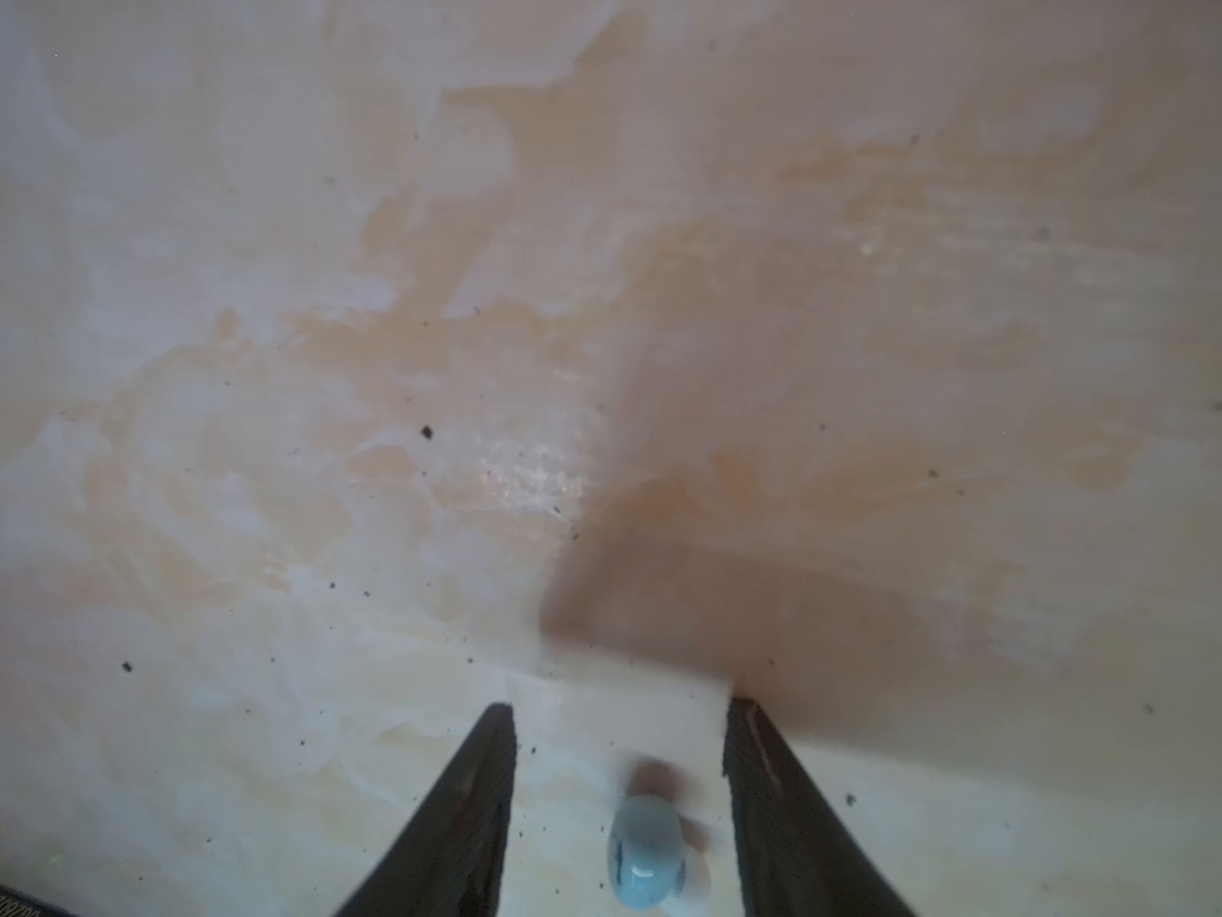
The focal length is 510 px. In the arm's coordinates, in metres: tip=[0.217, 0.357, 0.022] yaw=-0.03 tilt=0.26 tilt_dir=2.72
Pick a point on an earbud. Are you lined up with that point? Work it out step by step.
Earbud: pixel (646, 857)
Where the gripper would land: (629, 695)
Offset right in the image ~ 0.006 m
Offset up in the image ~ -0.027 m
Image right, in the arm's axes = (cos(yaw), sin(yaw)) = (cos(-0.03), sin(-0.03)) = (1.000, -0.030)
Image up, in the arm's axes = (-sin(yaw), cos(yaw)) = (0.030, 1.000)
Move = offset right * image right + offset up * image up = 0.006 * (1.000, -0.030) + (-0.027) * (0.030, 1.000) = (0.005, -0.027) m
Goal = tip + move = (0.217, 0.357) + (0.005, -0.027) = (0.222, 0.330) m
Length of the move = sqrt(0.005**2 + (-0.027)**2) = 0.027 m
Lined up (within 0.02 m)? 0.027 >= 0.02, so no
